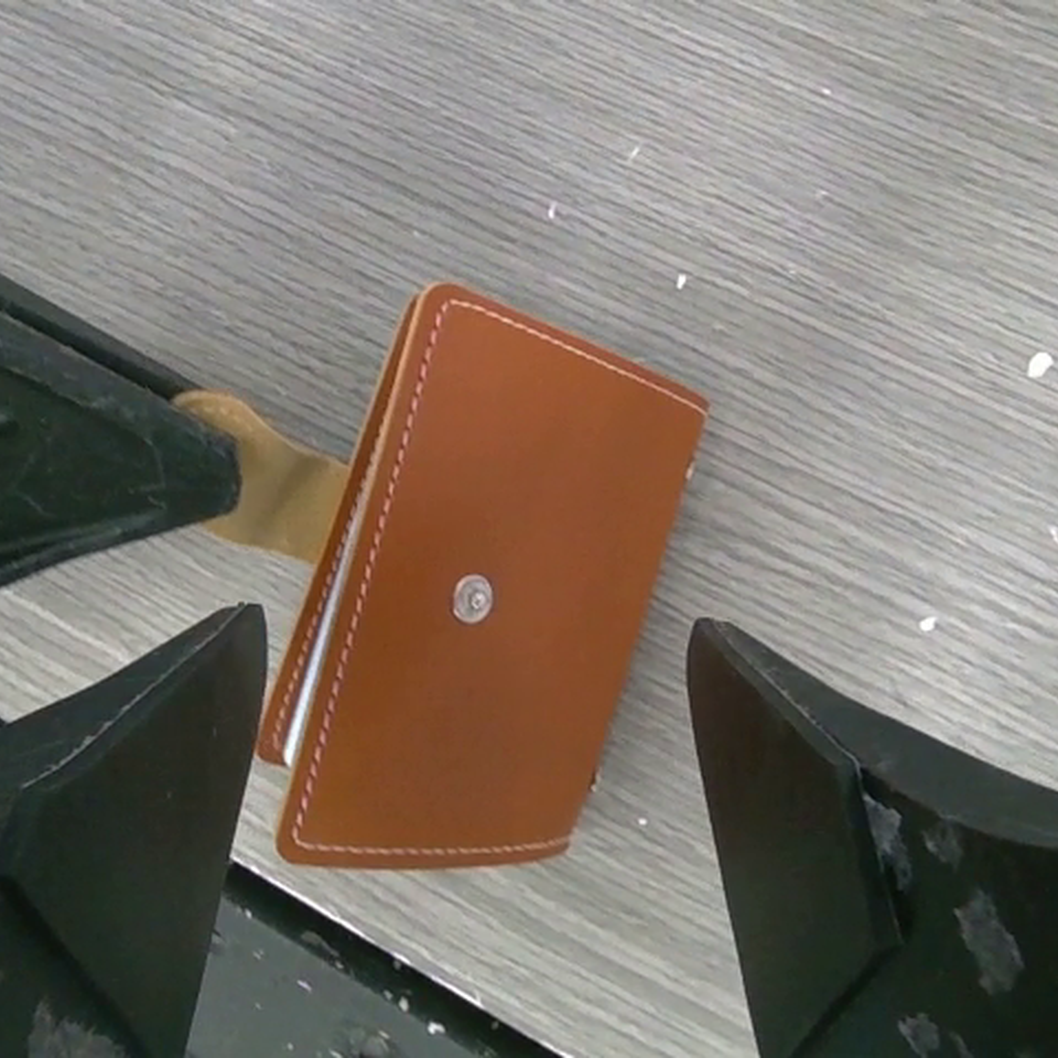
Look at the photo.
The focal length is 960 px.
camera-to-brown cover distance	7.0 inches.
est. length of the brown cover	4.1 inches.
